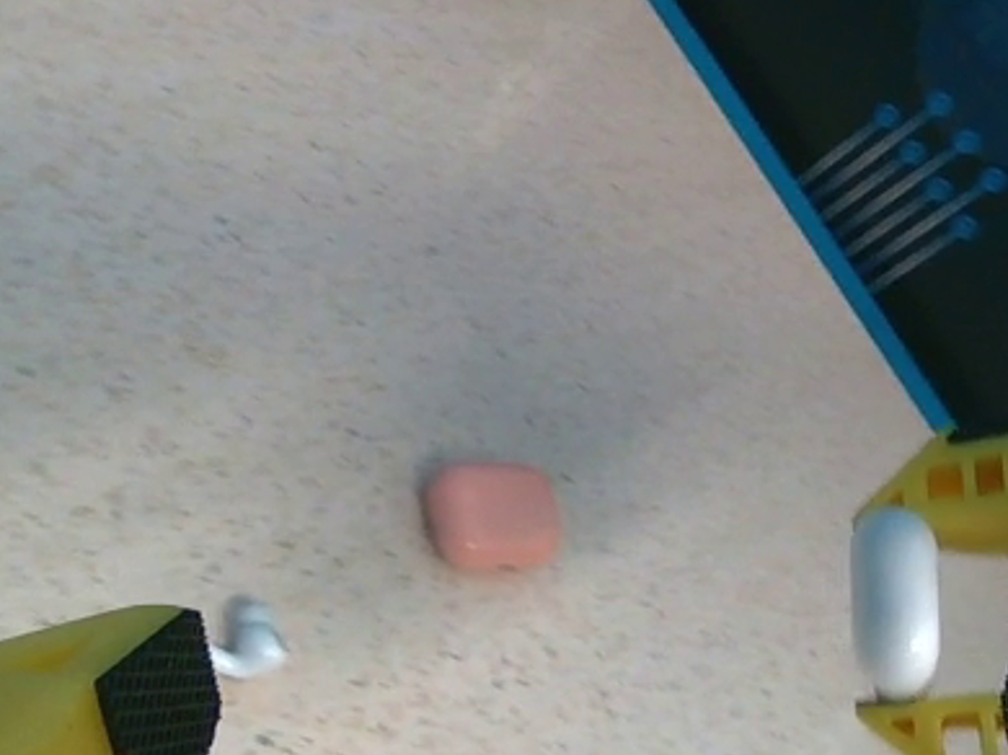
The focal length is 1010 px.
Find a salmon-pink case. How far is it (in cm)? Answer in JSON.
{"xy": [489, 513], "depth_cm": 40.4}
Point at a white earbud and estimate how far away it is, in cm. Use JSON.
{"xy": [246, 639], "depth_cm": 32.3}
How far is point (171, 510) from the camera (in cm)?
33.9
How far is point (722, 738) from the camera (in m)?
0.449
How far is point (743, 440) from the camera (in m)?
0.587
